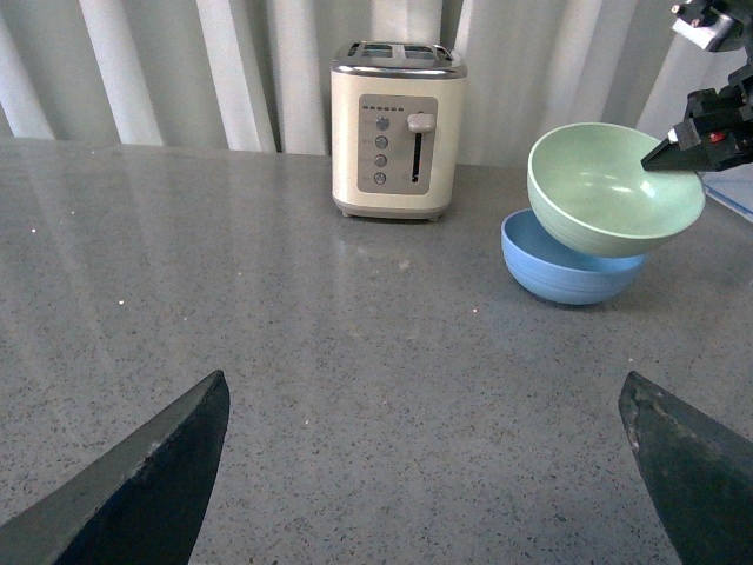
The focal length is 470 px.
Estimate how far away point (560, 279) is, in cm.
41.1
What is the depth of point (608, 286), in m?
0.408
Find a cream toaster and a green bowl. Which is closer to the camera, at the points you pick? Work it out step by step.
Cream toaster: pixel (395, 131), depth: about 51.6 cm
Green bowl: pixel (612, 187), depth: about 45.2 cm
Depths: 45.2 < 51.6
Closer to the camera: green bowl
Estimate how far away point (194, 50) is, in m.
0.735
